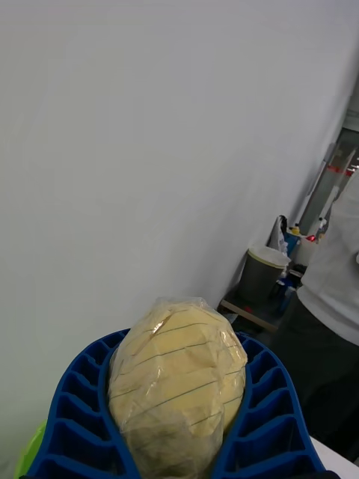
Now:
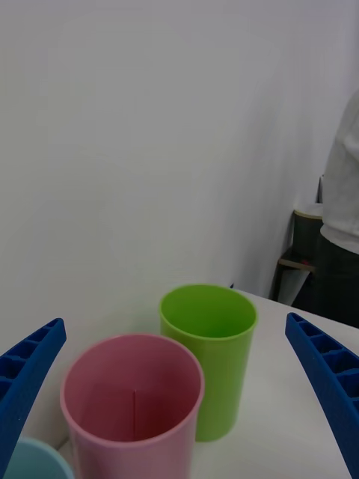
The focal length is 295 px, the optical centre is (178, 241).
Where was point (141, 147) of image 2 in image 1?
[56, 155]
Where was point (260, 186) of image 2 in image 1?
[223, 225]
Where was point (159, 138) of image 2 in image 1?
[97, 147]
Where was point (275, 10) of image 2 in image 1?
[291, 24]
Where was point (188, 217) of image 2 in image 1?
[122, 266]
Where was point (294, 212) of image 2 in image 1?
[247, 251]
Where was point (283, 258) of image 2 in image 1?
[225, 299]
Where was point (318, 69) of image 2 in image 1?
[305, 110]
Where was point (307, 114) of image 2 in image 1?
[285, 154]
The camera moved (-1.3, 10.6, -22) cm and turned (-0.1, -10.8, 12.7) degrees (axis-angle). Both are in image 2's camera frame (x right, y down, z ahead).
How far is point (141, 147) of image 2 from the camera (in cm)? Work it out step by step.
Same point in image 1: (56, 155)
Lens distortion: small
Corrected for the turn = (56, 155) rotated by (0.1, 10.8, -12.7) degrees = (102, 181)
Disparity in x = 102 - 141 = -39 px
Pixels from centre = 102 - 178 = -76 px
Depth = (focal length * move right - pixels from centre * move ahead) / disparity = (295 * (-1.3) - (-76) * (-22)) / (-39) = (-383.5 - 1672) / (-39) = -2055.5 / (-39) = 52.7 cm
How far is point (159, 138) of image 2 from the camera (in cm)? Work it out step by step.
Same point in image 1: (97, 147)
Lens distortion: small
Corrected for the turn = (97, 147) rotated by (0.1, 10.8, -12.7) degrees = (136, 163)
Disparity in y = 163 - 138 = 25 px
Pixels from centre = 163 - 241 = -78 px
Depth = (focal length * move down - pixels from centre * move ahead) / disparity = (295 * 10.6 - (-78) * (-22)) / 25 = (3127 - 1716) / 25 = 1411 / 25 = 56.4 cm
